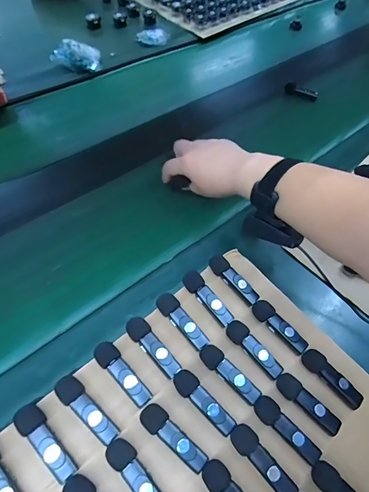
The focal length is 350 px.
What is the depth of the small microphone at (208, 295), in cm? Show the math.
Edge pixels: (186, 273), (228, 324)
True size across the line of sight: about 6.7 cm
Size in the image = sqrt((228 - 186)^2 + (324 - 273)^2) = 66 px
Depth = focal length * true size / size in the image = 350 * 6.7 / 66 = 35.5 cm
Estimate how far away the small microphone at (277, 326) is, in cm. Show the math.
Edge pixels: (254, 302), (304, 351)
True size across the line of sight: about 7.0 cm
Size in the image = sqrt((304 - 254)^2 + (351 - 302)^2) = 70 px
Depth = focal length * true size / size in the image = 350 * 7.0 / 70 = 35.0 cm
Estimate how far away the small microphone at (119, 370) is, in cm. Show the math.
Edge pixels: (98, 345), (149, 401)
True size across the line of sight: about 6.6 cm
Size in the image = sqrt((149 - 98)^2 + (401 - 345)^2) = 76 px
Depth = focal length * true size / size in the image = 350 * 6.6 / 76 = 30.4 cm
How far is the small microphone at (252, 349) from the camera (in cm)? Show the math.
Edge pixels: (228, 323), (280, 374)
True size across the line of sight: about 7.0 cm
Size in the image = sqrt((280 - 228)^2 + (374 - 323)^2) = 73 px
Depth = focal length * true size / size in the image = 350 * 7.0 / 73 = 33.6 cm
